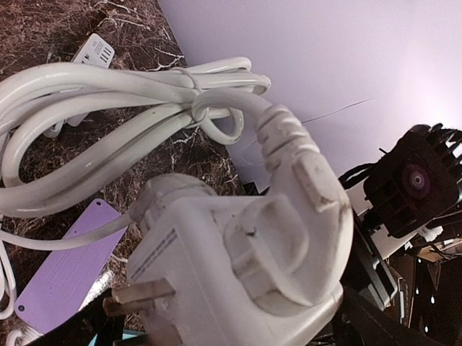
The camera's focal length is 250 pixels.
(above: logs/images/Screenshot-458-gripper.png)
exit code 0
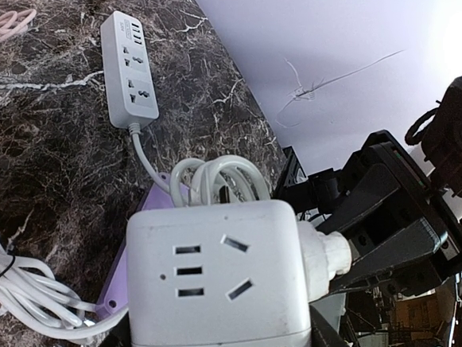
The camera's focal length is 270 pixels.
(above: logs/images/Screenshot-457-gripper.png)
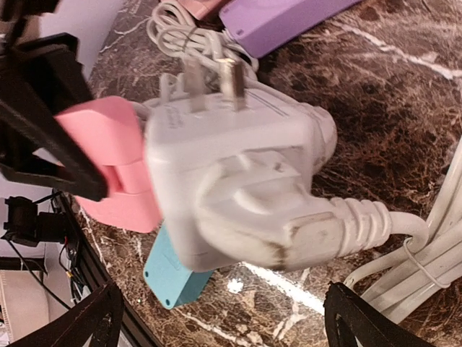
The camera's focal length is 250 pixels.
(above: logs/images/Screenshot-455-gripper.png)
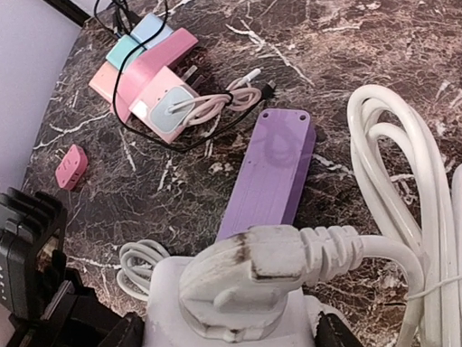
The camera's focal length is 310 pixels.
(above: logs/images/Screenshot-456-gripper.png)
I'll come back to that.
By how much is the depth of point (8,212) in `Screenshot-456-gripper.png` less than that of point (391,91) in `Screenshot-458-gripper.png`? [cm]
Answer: 42.0 centimetres
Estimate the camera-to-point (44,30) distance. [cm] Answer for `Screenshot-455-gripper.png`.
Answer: approximately 42.6 centimetres
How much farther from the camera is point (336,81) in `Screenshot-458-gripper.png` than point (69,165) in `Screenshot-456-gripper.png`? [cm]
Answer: 10.7 centimetres
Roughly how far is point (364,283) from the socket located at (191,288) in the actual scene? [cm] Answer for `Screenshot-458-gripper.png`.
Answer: approximately 10.2 centimetres
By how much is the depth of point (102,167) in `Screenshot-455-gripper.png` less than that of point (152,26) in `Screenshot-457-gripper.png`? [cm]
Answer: 29.7 centimetres
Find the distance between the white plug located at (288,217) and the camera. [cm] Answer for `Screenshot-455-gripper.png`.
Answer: approximately 6.7 centimetres
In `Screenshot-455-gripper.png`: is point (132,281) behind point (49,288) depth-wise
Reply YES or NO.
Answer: NO
